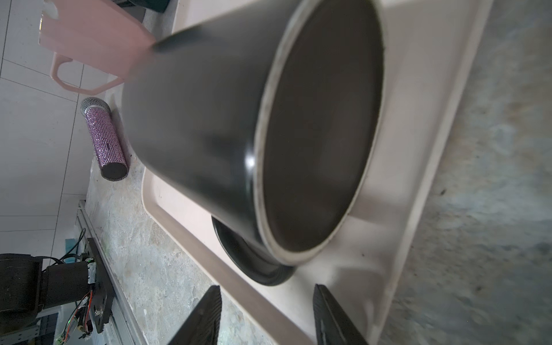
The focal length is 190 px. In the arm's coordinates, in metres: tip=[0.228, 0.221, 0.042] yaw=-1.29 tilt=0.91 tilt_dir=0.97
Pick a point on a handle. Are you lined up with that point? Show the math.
Handle: pixel (60, 59)
Spot straight below the gripper: (292, 283)
Offset right in the picture ≈ -0.258 m
Offset up in the picture ≈ 0.221 m
Picture right, in the arm's axes = (cos(yaw), sin(yaw)) = (cos(-1.29), sin(-1.29)) = (0.277, -0.961)
Picture up, in the arm's axes = (-sin(yaw), cos(yaw)) = (0.961, 0.277)
Move = offset right · picture right + offset up · picture up = -0.258 · (0.277, -0.961) + 0.221 · (0.961, 0.277) = (0.141, 0.309) m
Goal = tip + move = (0.228, 0.221) + (0.141, 0.309) = (0.369, 0.530) m
Length of the move = √(0.141² + 0.309²) = 0.340 m
Lined up (within 0.02 m)? 0.340 ≥ 0.02, so no
